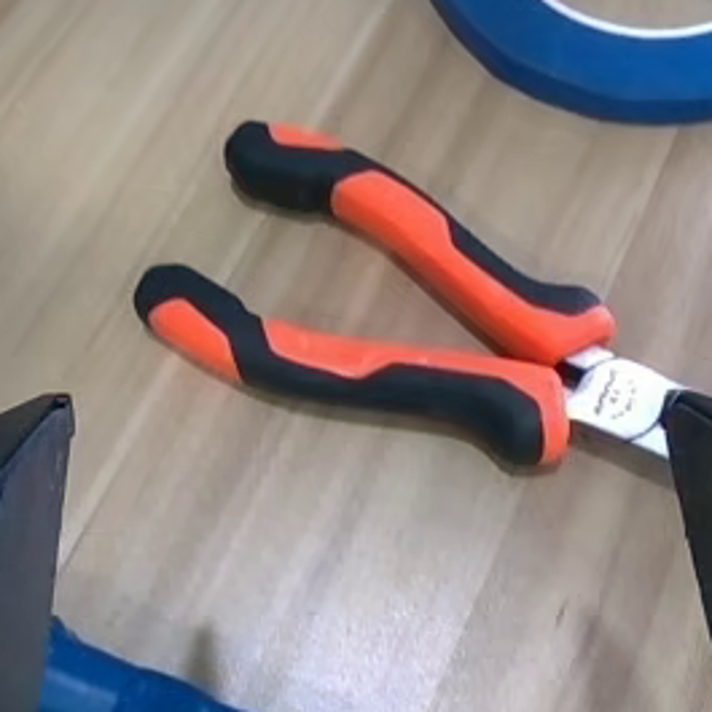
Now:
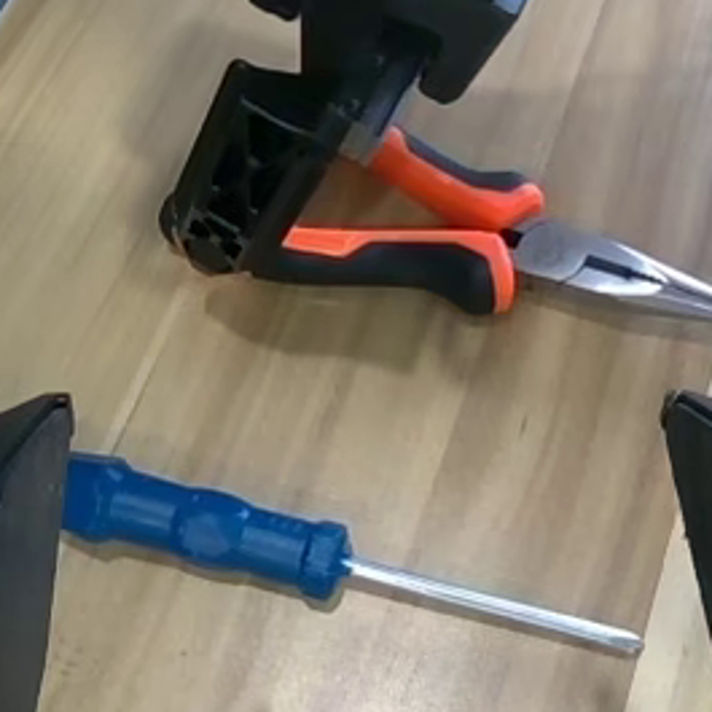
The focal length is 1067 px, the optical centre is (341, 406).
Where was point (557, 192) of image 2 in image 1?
[629, 311]
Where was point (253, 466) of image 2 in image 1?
[222, 630]
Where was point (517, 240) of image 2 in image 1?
[576, 379]
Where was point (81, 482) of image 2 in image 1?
hidden
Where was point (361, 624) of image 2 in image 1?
out of view
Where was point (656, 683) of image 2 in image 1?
out of view
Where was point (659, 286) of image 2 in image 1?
out of view
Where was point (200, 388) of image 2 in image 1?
[165, 518]
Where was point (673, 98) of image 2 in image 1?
out of view
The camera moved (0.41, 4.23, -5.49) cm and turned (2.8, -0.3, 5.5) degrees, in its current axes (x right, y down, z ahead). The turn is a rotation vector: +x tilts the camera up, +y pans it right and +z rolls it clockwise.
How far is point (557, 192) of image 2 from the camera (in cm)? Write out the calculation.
Match in image 1: (629, 311)
Lens distortion: small
With the camera's turn undone = (629, 311) rotated by (-2.8, 0.3, -5.5) degrees = (626, 336)
Shift in y = 336 − 192 = 144 px
Pixels from centre = 336 − 406 = -70 px
Depth = (focal length × move down − pixels from centre × move ahead) / shift = (1067 × 4.23 − (-70) × (-5.49)) / 144 = (4513.41 − 384.3) / 144 = 4129.11 / 144 = 28.7 cm
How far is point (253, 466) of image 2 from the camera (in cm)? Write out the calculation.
Match in image 1: (222, 630)
Lens distortion: small
With the camera's turn undone = (222, 630) rotated by (-2.8, 0.3, -5.5) degrees = (251, 695)
Shift in y = 695 − 466 = 229 px
Pixels from centre = 695 − 406 = 289 px
Depth = (focal length × move down − pixels from centre × move ahead) / shift = (1067 × 4.23 − 289 × (-5.49)) / 229 = (4513.41 − (-1586.61)) / 229 = 6100.02 / 229 = 26.6 cm
